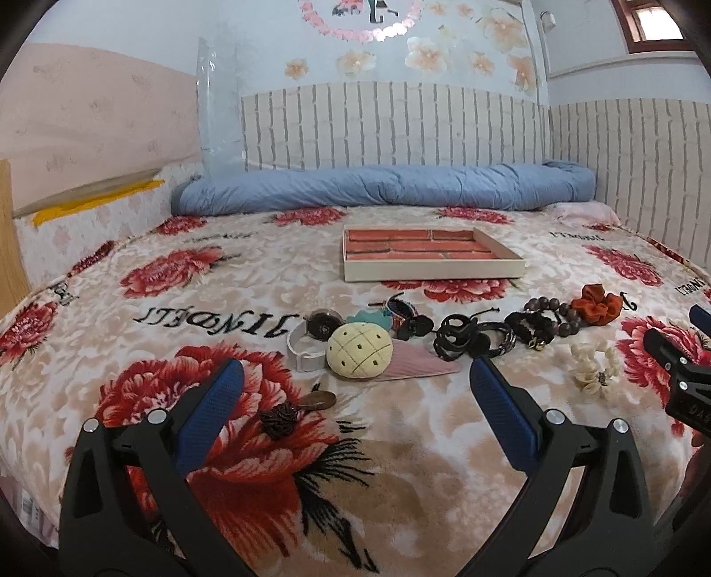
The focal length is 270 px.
what is distance between the pineapple-shaped clip at column 359, row 351 and the cream jewelry tray at column 433, row 270
Options: 0.053 m | 0.089 m | 0.149 m | 0.251 m

0.251 m

Calculate the distance from the small brown hair clip at column 296, row 411 to the rolled blue duvet at column 382, row 187.
Options: 0.211 m | 0.945 m | 0.348 m | 0.573 m

0.945 m

From where this photo was taken, how far away is the floral blanket at column 187, row 275?
Options: 0.227 m | 0.472 m | 0.981 m | 0.110 m

0.472 m

How far is the rolled blue duvet at column 382, row 187 from me, looking through this camera?
Options: 1.003 m | 0.551 m

1.003 m

How much is the distance from the surface at column 531, row 427 to the floral blanket at column 187, row 275?
Options: 0.929 m | 0.567 m

0.567 m

